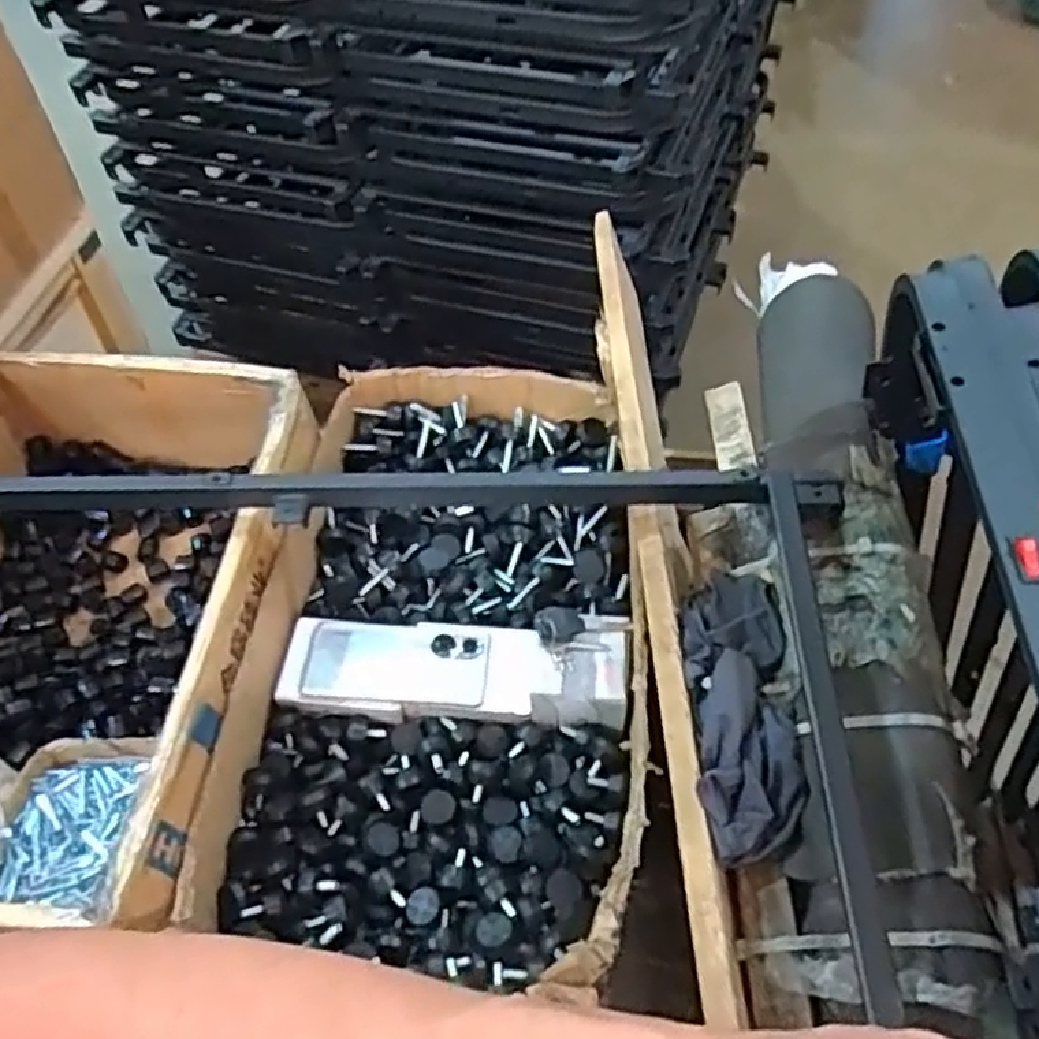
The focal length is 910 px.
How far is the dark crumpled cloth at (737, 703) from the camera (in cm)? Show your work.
Opposite edges: (720, 575), (764, 860)
True size ≈ 21.6 cm
Size in the image = sqrt((764 - 720)^2 + (860 - 575)^2) = 288 px
Depth = focal length * true size / size in the image = 910 * 21.6 / 288 = 68.2 cm
